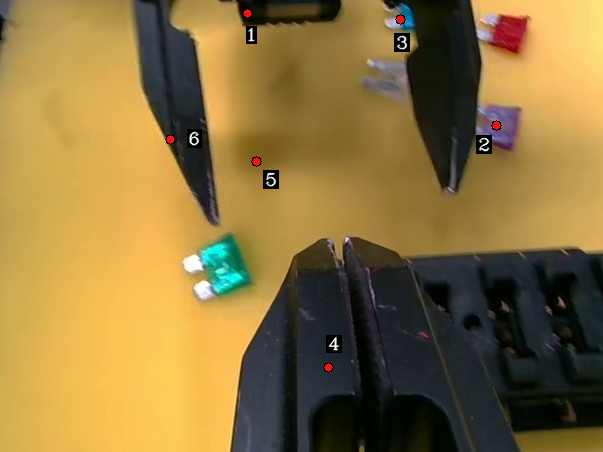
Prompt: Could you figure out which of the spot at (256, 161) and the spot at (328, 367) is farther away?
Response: the spot at (256, 161)

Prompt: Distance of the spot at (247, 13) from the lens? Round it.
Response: 16 cm

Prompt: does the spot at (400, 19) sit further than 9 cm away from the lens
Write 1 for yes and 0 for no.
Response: 1

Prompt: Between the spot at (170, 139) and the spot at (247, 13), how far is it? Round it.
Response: 6 cm

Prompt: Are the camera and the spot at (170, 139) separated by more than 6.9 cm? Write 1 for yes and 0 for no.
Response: 1

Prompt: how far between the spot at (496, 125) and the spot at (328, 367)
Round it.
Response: 14 cm

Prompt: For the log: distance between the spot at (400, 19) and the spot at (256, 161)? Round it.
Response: 9 cm

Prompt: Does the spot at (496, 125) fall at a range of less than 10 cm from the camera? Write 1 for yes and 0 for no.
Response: 0

